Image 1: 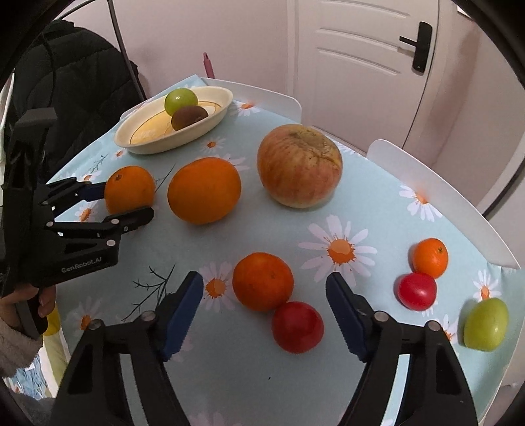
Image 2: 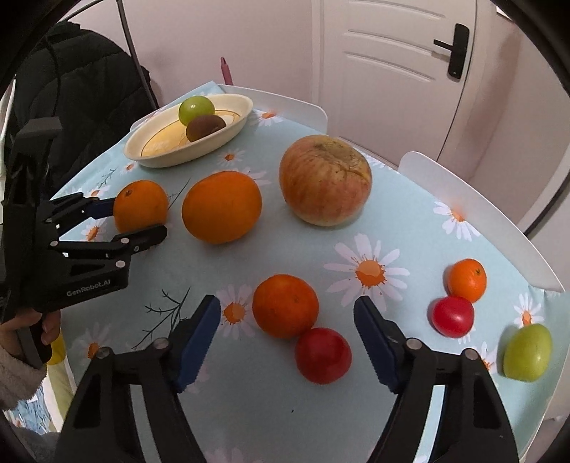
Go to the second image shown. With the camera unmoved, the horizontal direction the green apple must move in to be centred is right.
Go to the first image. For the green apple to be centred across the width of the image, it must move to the right.
